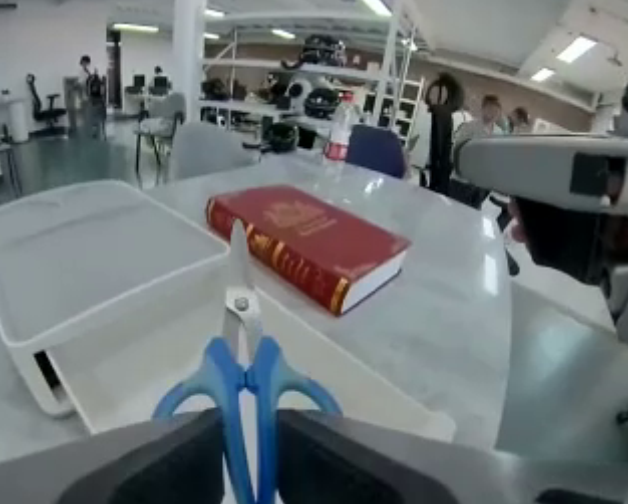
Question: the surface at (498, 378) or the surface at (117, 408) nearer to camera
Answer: The surface at (117, 408).

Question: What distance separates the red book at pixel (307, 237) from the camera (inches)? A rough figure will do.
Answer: ~16 in.

